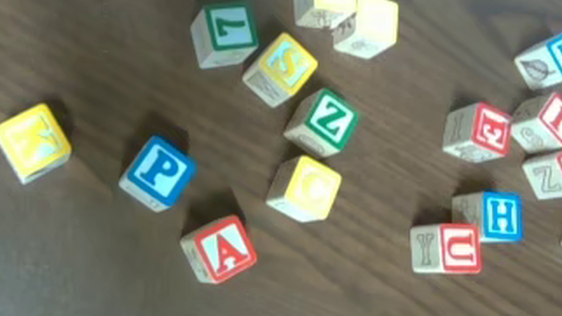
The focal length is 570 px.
Depth to point (34, 25), please. Measure in centimeters. Return JSON. Answer: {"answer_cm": 32}
Note to self: check how much farther point (531, 128) is from the camera than point (177, 234). Measure in centimeters. Return JSON. Answer: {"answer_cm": 10}
Work out how far point (23, 313) is from the camera's viewpoint. Measure in centimeters. Return JSON. Answer: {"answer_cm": 29}
